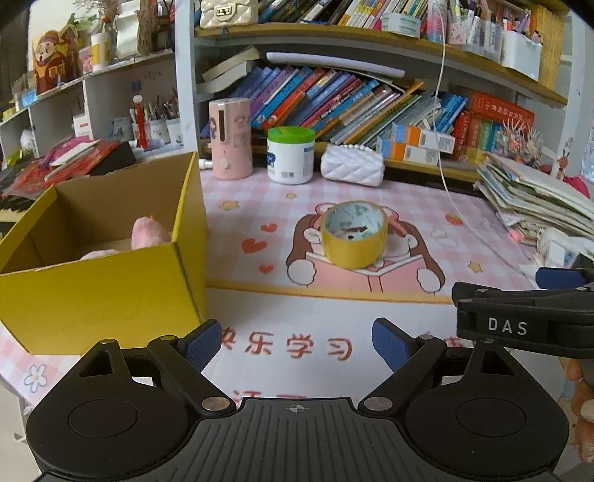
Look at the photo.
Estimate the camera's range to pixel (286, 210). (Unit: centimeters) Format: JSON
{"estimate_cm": 45.1}
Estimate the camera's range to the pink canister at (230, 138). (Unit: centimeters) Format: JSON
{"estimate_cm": 49.3}
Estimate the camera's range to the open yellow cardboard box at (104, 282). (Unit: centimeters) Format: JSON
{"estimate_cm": 16.9}
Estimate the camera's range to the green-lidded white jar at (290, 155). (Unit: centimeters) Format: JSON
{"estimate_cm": 49.0}
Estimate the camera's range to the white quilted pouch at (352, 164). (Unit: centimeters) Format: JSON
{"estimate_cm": 50.8}
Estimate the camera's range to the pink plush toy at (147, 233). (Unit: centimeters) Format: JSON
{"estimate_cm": 29.1}
